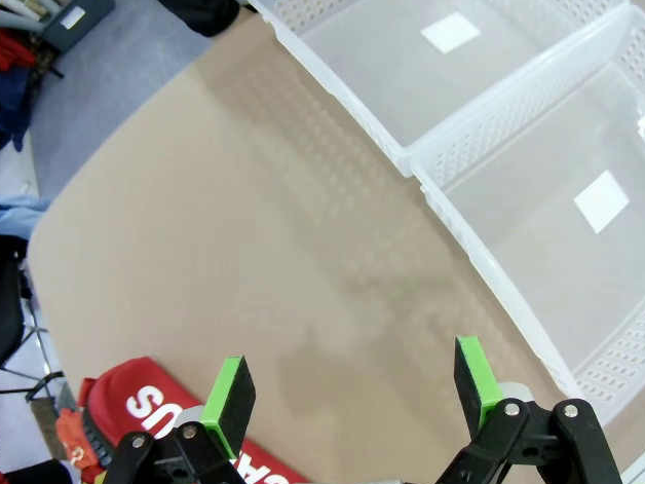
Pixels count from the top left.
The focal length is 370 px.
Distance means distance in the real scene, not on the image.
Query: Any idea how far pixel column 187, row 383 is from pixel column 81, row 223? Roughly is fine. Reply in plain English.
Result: Just about 229 mm.
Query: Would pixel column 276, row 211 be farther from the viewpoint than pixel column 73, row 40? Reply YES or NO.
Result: NO.
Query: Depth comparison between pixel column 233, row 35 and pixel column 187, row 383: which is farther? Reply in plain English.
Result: The farther one is pixel column 233, row 35.
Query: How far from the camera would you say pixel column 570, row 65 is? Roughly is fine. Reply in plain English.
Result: Depth: 231 mm.
